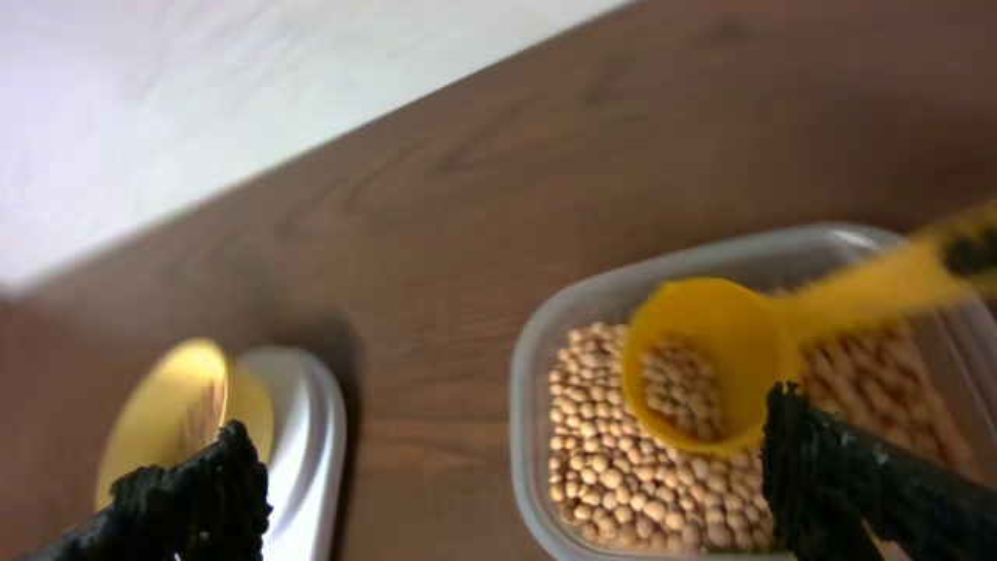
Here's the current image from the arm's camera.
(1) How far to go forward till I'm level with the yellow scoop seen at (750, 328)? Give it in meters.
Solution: 0.093 m
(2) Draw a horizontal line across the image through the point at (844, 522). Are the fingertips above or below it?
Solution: above
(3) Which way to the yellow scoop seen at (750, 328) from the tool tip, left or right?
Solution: right
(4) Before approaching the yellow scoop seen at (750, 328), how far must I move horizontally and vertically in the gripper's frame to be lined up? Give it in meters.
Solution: right: 0.096 m / down: 0.025 m
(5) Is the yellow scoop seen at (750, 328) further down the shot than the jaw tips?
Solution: no
